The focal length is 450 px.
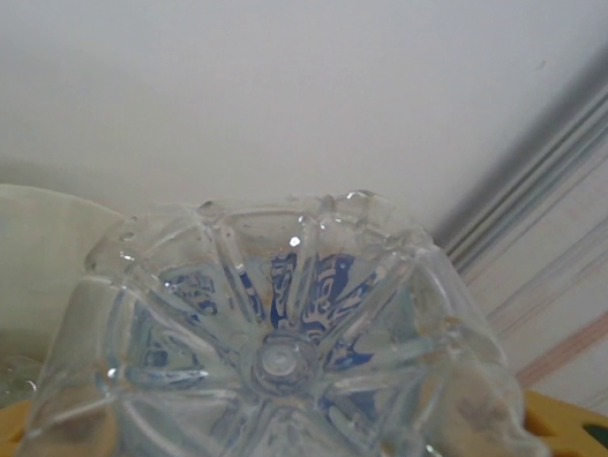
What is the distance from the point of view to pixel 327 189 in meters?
0.767

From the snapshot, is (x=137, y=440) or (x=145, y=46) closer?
(x=137, y=440)

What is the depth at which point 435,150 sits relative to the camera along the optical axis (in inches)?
31.21

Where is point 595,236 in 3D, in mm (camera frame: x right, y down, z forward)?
(470, 12, 751)

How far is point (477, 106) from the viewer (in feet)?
2.461

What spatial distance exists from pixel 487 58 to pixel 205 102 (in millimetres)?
430

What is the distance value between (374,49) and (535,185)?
1.420ft

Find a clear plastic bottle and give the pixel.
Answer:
(280, 365)

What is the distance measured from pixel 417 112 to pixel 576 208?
12.72 inches

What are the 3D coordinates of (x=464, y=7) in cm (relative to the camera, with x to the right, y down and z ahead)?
(21.5, -29.7, 60.4)

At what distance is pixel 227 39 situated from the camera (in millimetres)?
517

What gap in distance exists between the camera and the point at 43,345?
407mm

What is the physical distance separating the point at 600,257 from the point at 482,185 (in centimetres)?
24.1

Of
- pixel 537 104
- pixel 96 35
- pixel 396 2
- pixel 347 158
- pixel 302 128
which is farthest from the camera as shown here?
pixel 537 104

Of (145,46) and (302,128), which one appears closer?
(145,46)

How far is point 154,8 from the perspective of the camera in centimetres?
46.2

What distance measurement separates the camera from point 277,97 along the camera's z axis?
60.0 centimetres

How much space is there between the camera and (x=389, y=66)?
62.8cm
